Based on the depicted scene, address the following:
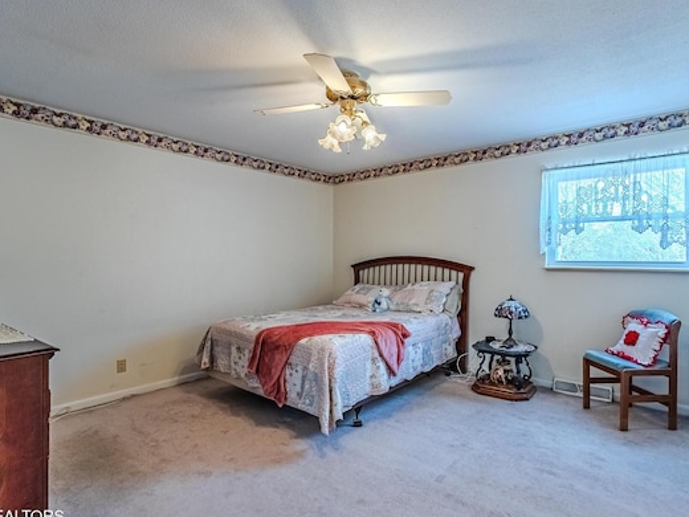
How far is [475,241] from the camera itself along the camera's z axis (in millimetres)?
4271

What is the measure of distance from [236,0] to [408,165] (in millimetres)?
3253

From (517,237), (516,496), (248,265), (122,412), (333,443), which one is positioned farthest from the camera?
(248,265)

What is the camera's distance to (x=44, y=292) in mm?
3310

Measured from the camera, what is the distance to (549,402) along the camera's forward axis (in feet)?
11.1

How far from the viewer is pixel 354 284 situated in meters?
5.48

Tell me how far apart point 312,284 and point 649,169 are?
3.94 metres

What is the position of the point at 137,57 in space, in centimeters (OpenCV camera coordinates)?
(-122, -119, 243)

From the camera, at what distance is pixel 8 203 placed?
316 centimetres

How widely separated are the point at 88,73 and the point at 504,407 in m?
3.93

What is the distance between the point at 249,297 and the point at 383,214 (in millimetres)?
1951

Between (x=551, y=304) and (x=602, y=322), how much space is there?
0.45 metres

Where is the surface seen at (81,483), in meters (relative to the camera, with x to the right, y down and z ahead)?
(-1.45, 1.24, 2.29)

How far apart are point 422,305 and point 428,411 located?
3.93 ft

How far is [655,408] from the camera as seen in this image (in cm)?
318

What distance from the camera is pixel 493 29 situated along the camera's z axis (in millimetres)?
2000

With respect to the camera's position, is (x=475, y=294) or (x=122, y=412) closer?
(x=122, y=412)

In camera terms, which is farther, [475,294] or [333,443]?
[475,294]

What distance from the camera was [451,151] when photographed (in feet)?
14.3

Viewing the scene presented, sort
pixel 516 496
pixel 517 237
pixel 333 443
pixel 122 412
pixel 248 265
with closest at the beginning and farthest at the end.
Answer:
pixel 516 496, pixel 333 443, pixel 122 412, pixel 517 237, pixel 248 265

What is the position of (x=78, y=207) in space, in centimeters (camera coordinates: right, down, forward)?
(-222, -43, 348)

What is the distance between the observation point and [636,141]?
328 centimetres

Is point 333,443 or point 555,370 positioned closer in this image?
point 333,443
